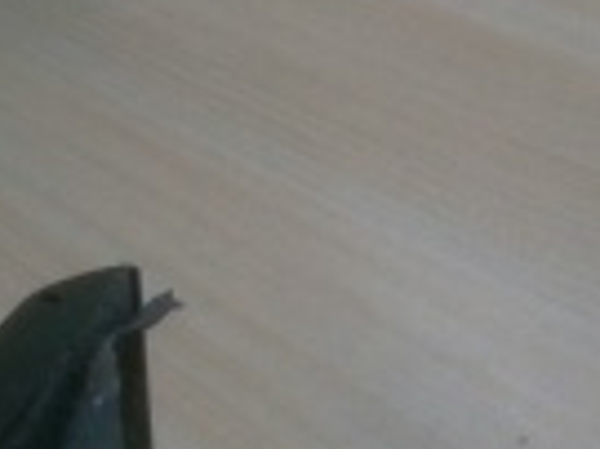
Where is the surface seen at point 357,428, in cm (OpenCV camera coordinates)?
(1.0, 3.3, 15.3)

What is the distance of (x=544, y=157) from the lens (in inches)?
6.83

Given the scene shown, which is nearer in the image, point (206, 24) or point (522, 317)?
point (522, 317)

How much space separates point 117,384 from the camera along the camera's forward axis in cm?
9.0

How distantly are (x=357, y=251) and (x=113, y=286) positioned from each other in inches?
3.29

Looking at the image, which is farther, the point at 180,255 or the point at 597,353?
the point at 180,255

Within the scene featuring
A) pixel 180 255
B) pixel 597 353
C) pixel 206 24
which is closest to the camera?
pixel 597 353

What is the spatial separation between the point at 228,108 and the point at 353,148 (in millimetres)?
30

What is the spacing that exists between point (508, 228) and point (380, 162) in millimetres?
29

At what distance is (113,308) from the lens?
0.091 m

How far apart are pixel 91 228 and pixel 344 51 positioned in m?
0.063

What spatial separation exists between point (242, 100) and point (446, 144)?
4.5 centimetres

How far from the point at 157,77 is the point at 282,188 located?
44mm

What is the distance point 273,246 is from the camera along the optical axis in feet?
0.583

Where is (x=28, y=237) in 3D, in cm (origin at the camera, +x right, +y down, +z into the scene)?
(-5.3, 0.3, 19.4)

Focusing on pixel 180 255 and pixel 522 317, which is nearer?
pixel 522 317

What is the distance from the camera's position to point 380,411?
15.4 cm

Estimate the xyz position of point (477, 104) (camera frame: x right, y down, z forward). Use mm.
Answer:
(34, -23, 184)

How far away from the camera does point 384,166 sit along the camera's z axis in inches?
7.16

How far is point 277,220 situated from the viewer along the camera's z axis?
0.181 metres

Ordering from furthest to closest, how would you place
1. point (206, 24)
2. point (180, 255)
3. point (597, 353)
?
point (206, 24), point (180, 255), point (597, 353)

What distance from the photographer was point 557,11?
19.3 cm

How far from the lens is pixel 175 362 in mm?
169
